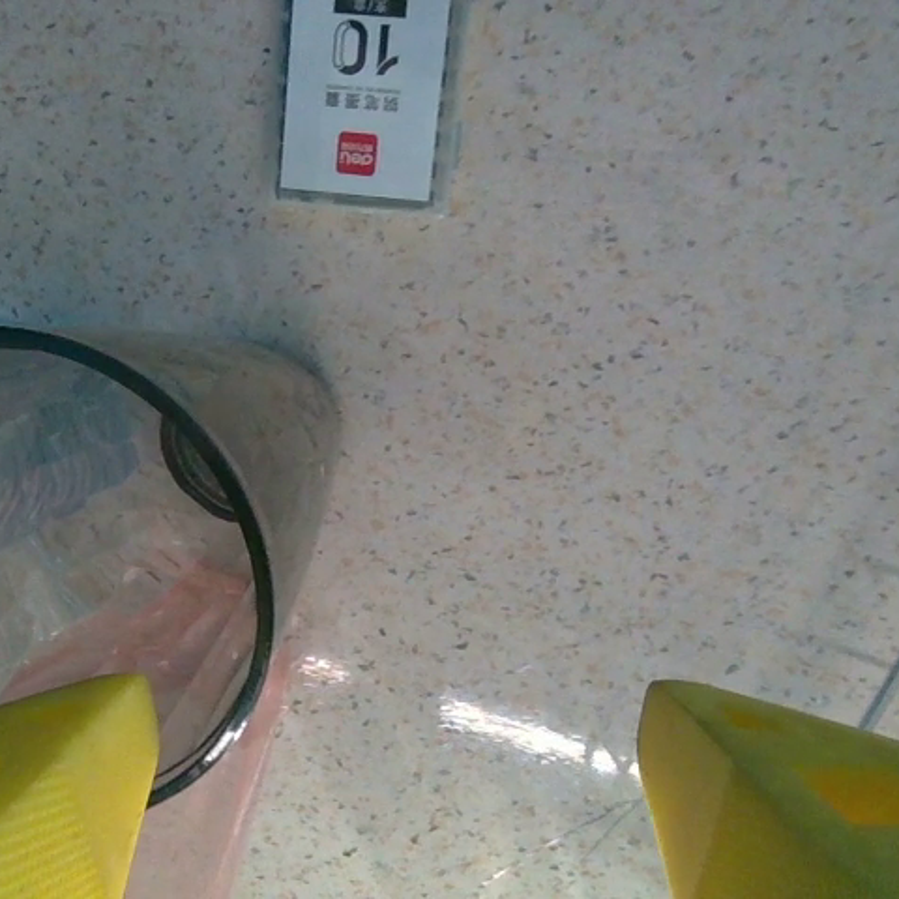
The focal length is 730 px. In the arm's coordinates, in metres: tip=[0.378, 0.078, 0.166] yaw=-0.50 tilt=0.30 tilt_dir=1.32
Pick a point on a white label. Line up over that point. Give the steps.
White label: at (368, 96)
Where the gripper would land: (432, 468)
Offset right in the picture ~ -0.020 m
Offset up in the picture ~ 0.113 m
Picture right, in the arm's axes = (cos(yaw), sin(yaw)) = (cos(-0.50), sin(-0.50)) = (0.878, -0.479)
Picture up, in the arm's axes = (-sin(yaw), cos(yaw)) = (0.479, 0.878)
Move = offset right * picture right + offset up * picture up = -0.020 * (0.878, -0.479) + 0.113 * (0.479, 0.878) = (0.037, 0.109) m
Goal = tip + move = (0.378, 0.078) + (0.037, 0.109) = (0.415, 0.187) m
Length of the move = sqrt(0.037**2 + 0.109**2) = 0.115 m
Lined up to begin with (within 0.02 m)? 0.115 >= 0.02, so no
